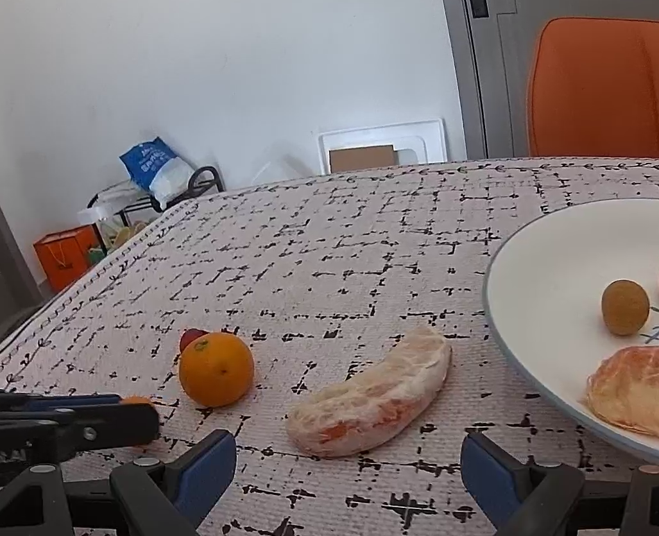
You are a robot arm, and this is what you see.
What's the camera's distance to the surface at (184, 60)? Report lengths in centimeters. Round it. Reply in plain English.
Close to 176 centimetres.
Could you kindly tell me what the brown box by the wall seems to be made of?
It seems to be made of cardboard.
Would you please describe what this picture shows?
A black gripper with blue pads reaches over a table with a patterned cloth, where there are a peeled citrus segment, a small orange fruit and a white dish holding more food, with an orange chair and a pale wall behind.
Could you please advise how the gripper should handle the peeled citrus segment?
Grip it gently around its middle, as it is soft and could be squashed.
